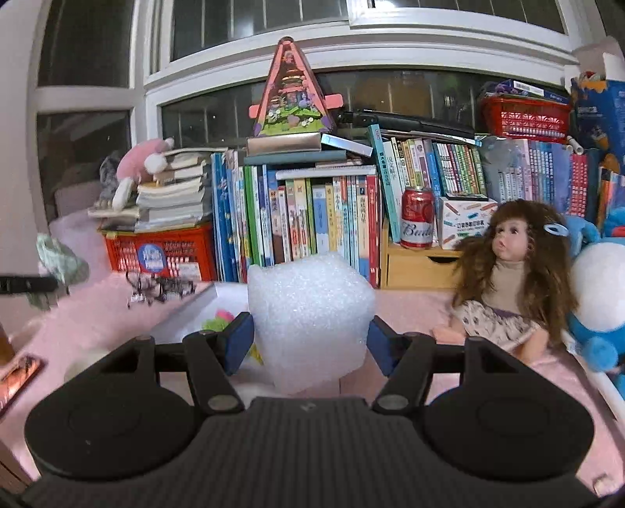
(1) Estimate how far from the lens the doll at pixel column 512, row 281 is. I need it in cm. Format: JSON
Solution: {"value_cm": 35.6}
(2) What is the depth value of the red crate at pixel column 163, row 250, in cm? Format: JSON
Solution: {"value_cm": 65.0}
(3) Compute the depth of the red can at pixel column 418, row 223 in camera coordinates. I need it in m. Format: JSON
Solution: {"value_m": 0.508}
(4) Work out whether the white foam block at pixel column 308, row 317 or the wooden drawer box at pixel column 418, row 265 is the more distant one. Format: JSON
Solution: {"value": "wooden drawer box"}
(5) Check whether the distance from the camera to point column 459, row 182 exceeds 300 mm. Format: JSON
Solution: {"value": true}
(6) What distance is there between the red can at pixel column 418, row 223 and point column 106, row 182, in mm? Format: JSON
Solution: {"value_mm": 814}
